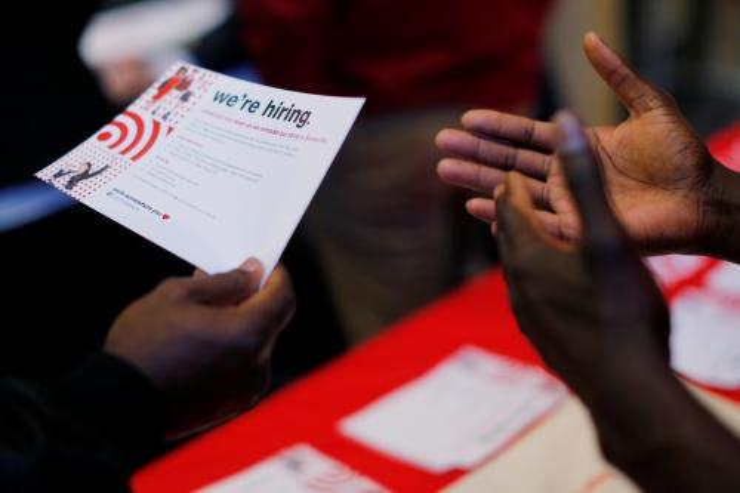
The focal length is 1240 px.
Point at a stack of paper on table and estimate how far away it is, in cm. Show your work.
Position in the image: (458, 412)
Opposite edges: (348, 436), (558, 382)
Apparent span = √((558 − 348)² + (436 − 382)²) = 217 px
True span ≈ 17.0 cm
Depth = focal length × true span ÷ apparent span = 1240 × 17.0 ÷ 217 = 97.1 cm
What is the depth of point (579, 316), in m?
0.64
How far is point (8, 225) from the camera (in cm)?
115.2
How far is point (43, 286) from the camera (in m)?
1.15
